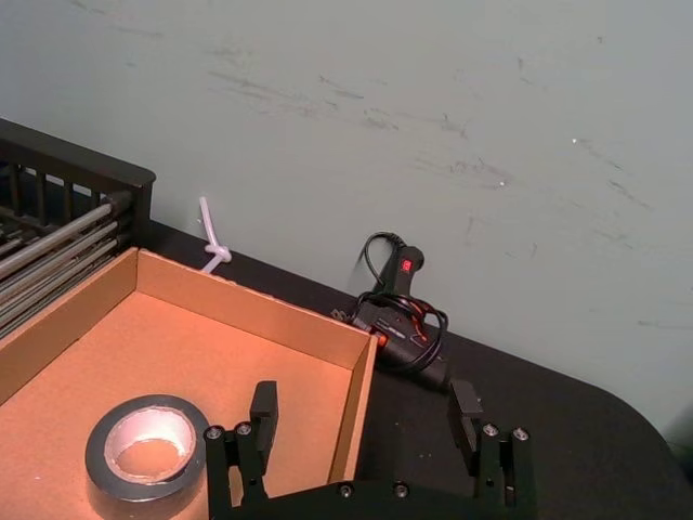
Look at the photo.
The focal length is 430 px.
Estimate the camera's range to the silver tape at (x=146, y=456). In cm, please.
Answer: Approximately 23.6 centimeters.
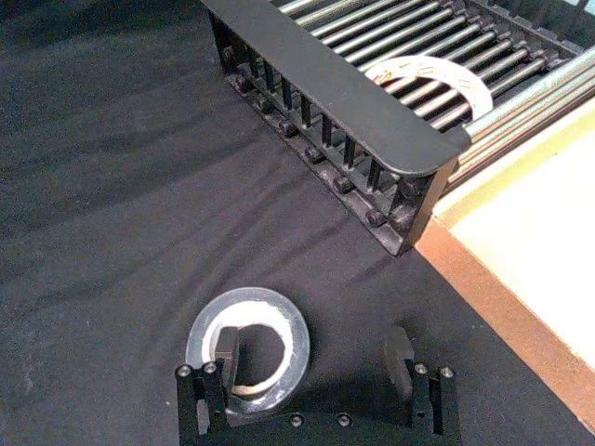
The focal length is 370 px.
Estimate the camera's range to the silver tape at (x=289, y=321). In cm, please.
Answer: Approximately 17.8 centimeters.
